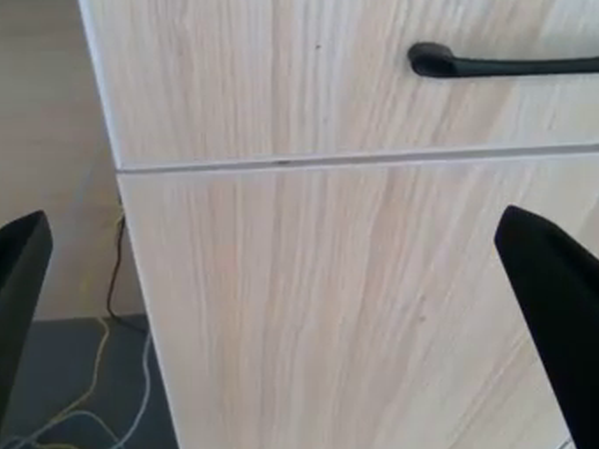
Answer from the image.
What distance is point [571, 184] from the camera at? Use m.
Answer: It's roughly 0.404 m from the lens.
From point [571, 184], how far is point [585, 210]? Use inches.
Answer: Approximately 1.4 in.
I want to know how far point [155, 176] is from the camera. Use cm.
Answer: 32.8 cm from the camera.
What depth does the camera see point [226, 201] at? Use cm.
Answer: That's 35.3 cm.
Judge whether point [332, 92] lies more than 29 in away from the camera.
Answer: no
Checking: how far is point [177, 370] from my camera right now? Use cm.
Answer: Looks like 49.6 cm.
